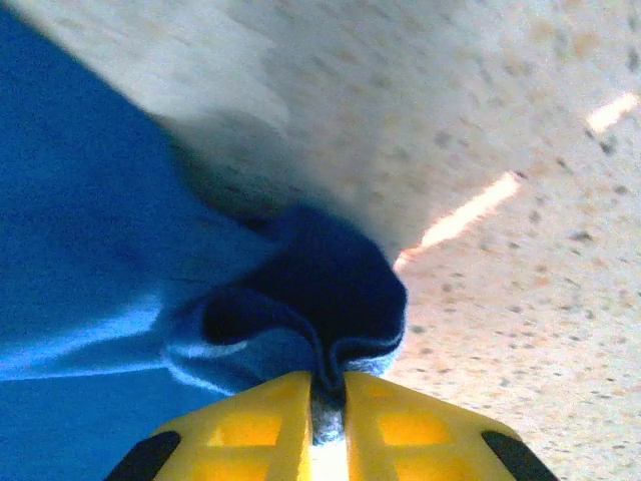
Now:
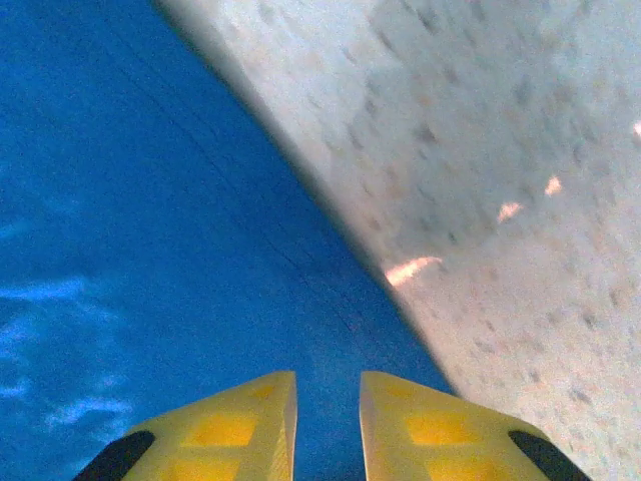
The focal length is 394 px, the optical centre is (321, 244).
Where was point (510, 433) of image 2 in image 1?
on the gripper
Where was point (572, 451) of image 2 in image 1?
out of view
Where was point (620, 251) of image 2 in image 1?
out of view
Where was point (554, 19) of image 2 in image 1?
out of view
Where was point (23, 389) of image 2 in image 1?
out of view
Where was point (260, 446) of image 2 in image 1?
on the gripper
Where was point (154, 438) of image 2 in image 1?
on the gripper
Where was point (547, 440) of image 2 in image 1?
on the gripper
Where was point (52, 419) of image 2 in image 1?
out of view
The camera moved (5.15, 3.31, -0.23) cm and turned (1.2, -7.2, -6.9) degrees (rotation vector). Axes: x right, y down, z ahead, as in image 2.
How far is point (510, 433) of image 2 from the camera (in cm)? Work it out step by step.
Same point in image 1: it moves with the camera, so can't triangulate
Estimated depth ≈ 6.1 cm
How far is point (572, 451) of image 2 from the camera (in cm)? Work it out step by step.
Same point in image 1: out of view, so can't triangulate
Estimated depth ≈ 12.9 cm
